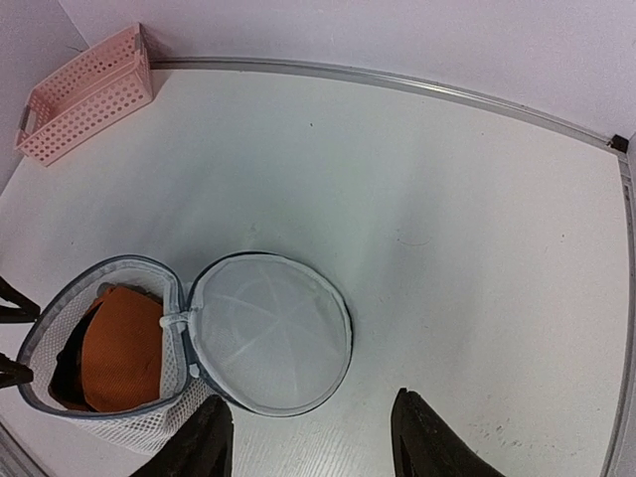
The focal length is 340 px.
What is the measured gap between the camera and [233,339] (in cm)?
25.9

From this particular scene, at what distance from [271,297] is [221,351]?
0.072 meters

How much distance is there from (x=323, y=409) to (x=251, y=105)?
1.381 feet

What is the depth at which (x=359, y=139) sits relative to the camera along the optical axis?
428mm

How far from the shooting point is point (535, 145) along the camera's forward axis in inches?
15.33

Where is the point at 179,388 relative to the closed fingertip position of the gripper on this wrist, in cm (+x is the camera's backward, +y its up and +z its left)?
(-14.4, -6.6, 10.4)

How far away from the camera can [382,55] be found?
0.471 metres

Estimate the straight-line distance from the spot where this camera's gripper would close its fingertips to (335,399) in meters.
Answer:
0.239

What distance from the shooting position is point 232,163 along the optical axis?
443 millimetres

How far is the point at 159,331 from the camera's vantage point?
261 mm

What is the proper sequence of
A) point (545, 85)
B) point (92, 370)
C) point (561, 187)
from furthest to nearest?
point (545, 85)
point (561, 187)
point (92, 370)

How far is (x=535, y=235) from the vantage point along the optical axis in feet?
1.120

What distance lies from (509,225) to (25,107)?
0.870 m

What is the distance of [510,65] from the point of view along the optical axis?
389mm

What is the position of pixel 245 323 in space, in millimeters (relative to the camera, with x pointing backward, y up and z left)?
(-272, -69, 54)

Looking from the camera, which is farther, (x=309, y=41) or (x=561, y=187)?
(x=309, y=41)

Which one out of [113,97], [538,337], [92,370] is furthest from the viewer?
[113,97]

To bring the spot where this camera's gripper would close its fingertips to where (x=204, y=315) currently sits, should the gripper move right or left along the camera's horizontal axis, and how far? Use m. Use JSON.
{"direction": "left", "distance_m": 0.086}

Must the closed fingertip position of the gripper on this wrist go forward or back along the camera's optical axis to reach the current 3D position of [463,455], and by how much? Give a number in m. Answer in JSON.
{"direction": "back", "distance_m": 0.035}

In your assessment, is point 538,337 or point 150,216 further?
point 150,216

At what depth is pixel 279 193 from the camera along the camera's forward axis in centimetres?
41.1

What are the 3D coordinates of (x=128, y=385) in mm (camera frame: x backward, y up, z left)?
(-230, -116, 146)

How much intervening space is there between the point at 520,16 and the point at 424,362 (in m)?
0.436

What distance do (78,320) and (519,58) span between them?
614mm

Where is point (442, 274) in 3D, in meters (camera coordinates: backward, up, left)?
(-0.342, -0.037, -0.139)

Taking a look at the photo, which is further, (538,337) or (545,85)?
(545,85)

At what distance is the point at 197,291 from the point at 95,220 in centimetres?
29.6
